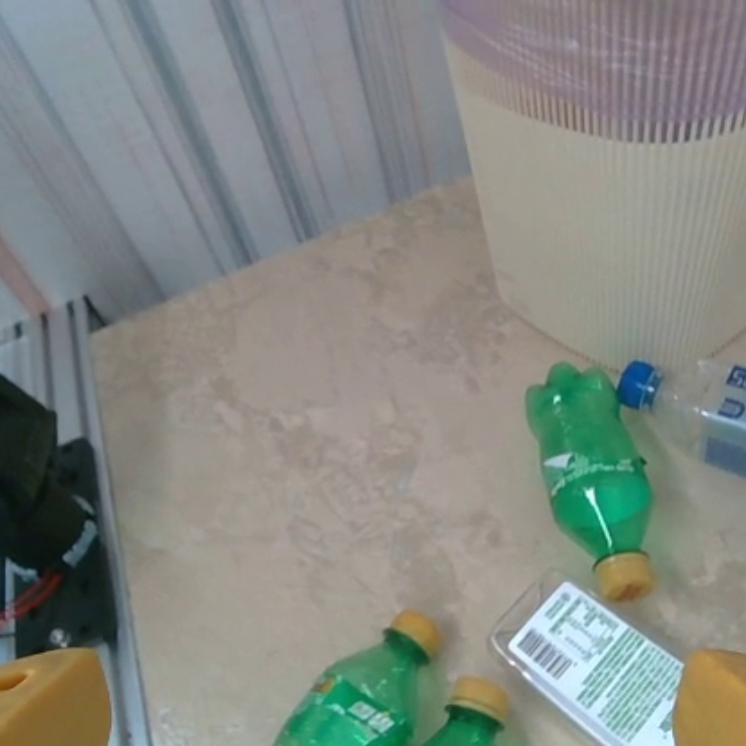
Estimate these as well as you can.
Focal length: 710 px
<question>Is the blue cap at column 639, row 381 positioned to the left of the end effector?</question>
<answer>no</answer>
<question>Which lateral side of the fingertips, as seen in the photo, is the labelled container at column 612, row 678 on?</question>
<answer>right</answer>
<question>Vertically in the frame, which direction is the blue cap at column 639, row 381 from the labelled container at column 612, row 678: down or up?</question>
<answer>up</answer>
